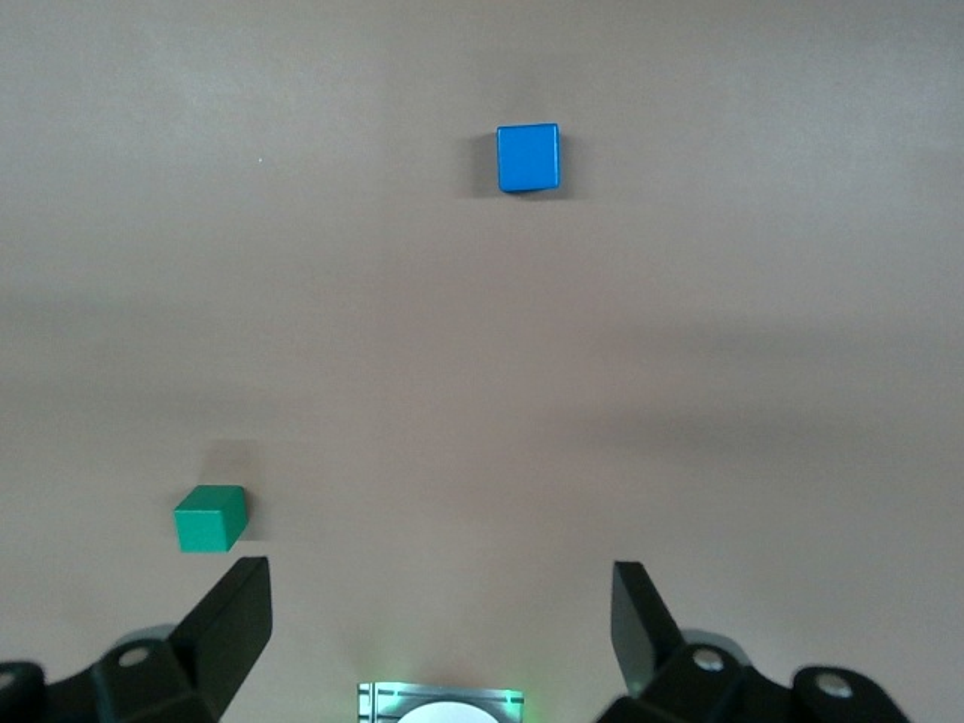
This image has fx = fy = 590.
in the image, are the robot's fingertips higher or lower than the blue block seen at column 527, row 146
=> lower
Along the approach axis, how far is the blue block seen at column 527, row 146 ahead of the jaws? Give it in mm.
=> about 326 mm
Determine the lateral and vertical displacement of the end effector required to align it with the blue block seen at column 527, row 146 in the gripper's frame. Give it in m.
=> 0.048 m to the right; 0.197 m up
